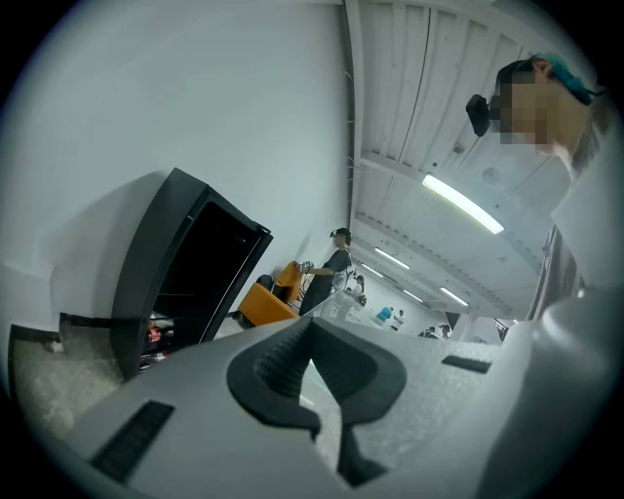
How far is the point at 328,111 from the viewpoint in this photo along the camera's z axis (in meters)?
1.047

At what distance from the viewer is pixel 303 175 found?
1.286m

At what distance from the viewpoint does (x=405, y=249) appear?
3185 mm

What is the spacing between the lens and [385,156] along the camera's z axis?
1706 millimetres

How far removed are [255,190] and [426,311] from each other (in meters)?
6.424

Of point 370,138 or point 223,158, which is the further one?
point 370,138

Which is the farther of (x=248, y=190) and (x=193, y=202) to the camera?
(x=248, y=190)

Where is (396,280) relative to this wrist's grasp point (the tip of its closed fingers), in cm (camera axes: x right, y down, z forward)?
(303.4, 108.9, 466.8)

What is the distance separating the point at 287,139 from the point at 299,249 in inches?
54.58

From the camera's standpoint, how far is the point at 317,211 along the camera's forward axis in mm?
1923

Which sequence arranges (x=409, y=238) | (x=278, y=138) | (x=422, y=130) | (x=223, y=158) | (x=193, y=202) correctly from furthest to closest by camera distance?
(x=409, y=238) > (x=422, y=130) > (x=278, y=138) > (x=223, y=158) > (x=193, y=202)

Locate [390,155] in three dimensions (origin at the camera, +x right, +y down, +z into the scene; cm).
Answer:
(106.7, -125.2, 165.0)

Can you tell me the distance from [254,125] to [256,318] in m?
1.621

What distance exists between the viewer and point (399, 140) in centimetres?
138.7

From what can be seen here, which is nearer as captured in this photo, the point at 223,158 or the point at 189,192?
the point at 189,192

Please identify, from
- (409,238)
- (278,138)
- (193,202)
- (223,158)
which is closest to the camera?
(193,202)

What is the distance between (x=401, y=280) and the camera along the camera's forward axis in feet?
15.522

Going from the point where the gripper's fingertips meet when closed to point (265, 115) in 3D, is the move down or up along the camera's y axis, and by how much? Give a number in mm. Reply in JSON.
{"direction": "up", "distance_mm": 819}

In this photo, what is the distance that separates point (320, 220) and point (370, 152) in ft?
4.007

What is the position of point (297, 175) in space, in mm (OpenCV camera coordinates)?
(-116, -639, 1217)

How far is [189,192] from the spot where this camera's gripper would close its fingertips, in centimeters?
47.1

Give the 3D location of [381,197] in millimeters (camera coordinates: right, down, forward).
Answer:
(1296, -938, 2477)

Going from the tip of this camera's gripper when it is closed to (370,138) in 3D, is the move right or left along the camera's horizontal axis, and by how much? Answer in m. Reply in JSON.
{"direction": "right", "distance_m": 0.770}

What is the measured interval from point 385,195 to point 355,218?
1.098 metres

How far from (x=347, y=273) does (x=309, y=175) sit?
111.7 centimetres

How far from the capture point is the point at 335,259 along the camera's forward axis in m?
1.572

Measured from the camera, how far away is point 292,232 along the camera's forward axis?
164.6 cm
